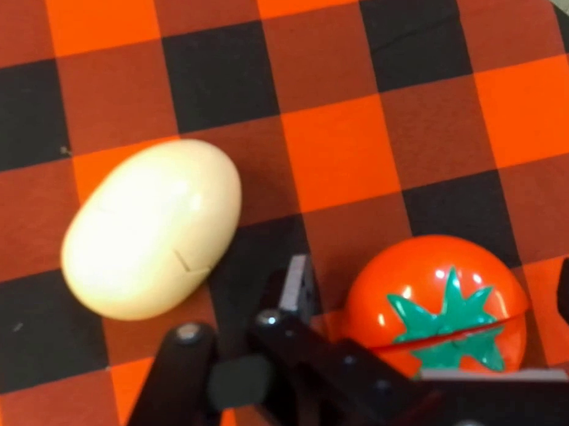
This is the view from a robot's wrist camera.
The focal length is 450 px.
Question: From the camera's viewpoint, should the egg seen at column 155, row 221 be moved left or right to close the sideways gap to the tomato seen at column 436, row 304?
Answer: Right.

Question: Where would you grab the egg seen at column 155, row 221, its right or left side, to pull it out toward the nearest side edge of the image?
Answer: Left.

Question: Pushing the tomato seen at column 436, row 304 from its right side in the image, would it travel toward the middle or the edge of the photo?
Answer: The middle.

